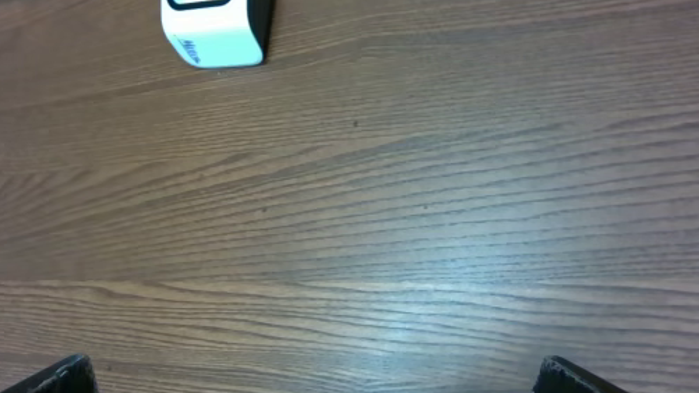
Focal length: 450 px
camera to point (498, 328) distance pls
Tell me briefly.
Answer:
330 millimeters or so.
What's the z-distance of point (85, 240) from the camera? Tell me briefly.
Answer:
Close to 441 millimeters.
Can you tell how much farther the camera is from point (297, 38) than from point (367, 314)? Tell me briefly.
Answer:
89 millimeters, approximately.
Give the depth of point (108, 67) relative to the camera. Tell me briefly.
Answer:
Close to 499 millimeters.
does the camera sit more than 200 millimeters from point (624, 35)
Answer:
Yes
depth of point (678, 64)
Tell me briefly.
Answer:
351 millimeters from the camera.
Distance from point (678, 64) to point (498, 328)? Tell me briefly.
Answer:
~233 millimeters
